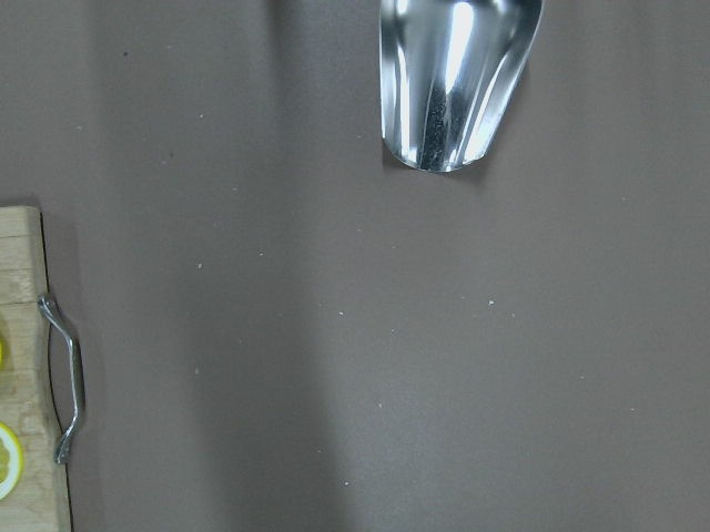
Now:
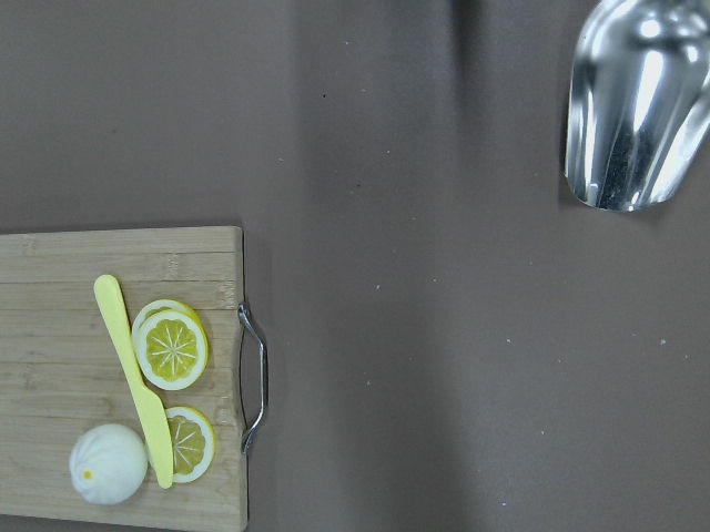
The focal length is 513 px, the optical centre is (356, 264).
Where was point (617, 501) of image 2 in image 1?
[456, 465]
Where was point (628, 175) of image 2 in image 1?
[446, 134]
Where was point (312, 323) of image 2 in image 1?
[129, 310]
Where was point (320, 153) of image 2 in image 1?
[125, 119]
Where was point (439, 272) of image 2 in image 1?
[266, 245]
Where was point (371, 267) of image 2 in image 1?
[191, 245]
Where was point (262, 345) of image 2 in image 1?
[71, 340]
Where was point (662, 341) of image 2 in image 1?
[491, 302]
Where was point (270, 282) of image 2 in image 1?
[77, 268]
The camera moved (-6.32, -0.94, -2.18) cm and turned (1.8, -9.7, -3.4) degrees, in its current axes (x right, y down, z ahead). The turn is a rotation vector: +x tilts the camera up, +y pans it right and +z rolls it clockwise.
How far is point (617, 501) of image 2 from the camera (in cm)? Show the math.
Match in image 1: (456, 465)
Lens distortion: small
Without the rotation = (456, 465) rotated by (-1.8, 9.7, 3.4) degrees = (538, 503)
Parallax in x = 538 - 617 = -79 px
Pixels from centre = 538 - 356 = 182 px
Depth = (focal length * move right - pixels from centre * move ahead) / parallax = (513 * (-6.32) - 182 * (-2.18)) / (-79) = (-3242.16 - (-396.76)) / (-79) = -2845.4 / (-79) = 36.0 cm
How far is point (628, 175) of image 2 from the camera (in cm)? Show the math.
Match in image 1: (446, 134)
Lens distortion: small
Without the rotation = (446, 134) rotated by (-1.8, 9.7, 3.4) degrees = (546, 154)
Parallax in x = 546 - 628 = -82 px
Pixels from centre = 546 - 356 = 190 px
Depth = (focal length * move right - pixels from centre * move ahead) / parallax = (513 * (-6.32) - 190 * (-2.18)) / (-82) = (-3242.16 - (-414.2)) / (-82) = -2827.96 / (-82) = 34.5 cm
